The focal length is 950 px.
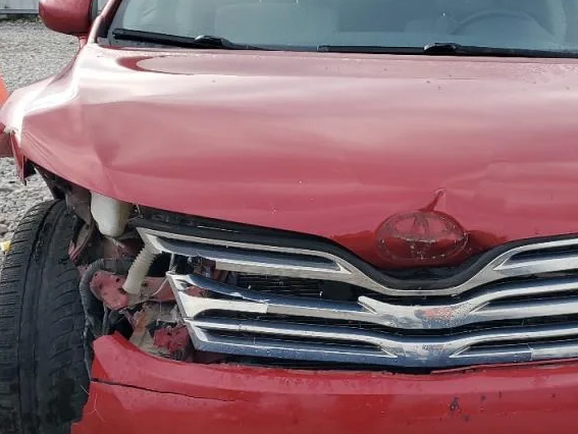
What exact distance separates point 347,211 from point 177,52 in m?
0.98

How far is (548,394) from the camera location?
1619 mm

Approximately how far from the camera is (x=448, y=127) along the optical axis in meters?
1.89

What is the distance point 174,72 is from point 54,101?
275 millimetres

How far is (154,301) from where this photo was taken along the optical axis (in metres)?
1.91

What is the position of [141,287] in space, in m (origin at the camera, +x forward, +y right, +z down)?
(1.91, -0.29, 0.14)

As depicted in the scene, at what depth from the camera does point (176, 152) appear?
1853mm

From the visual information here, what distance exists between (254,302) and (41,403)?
0.74m

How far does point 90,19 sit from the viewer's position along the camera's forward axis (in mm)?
3189

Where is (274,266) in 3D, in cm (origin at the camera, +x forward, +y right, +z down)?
(172, -2, 9)

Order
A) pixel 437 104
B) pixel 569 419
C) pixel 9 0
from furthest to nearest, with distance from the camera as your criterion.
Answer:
pixel 9 0, pixel 437 104, pixel 569 419

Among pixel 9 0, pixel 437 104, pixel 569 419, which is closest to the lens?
pixel 569 419

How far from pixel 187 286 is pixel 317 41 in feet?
3.47

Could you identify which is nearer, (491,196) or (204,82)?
(491,196)

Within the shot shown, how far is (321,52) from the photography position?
2495 millimetres

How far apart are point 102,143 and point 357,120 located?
500 millimetres

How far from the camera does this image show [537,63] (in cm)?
243

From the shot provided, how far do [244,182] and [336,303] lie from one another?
0.28 metres

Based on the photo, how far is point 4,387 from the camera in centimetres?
221

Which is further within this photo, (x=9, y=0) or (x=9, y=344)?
(x=9, y=0)

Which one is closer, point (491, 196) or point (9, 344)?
point (491, 196)

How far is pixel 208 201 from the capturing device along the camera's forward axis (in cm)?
175

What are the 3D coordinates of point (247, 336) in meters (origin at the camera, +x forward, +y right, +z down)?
(1.75, -0.07, 0.22)
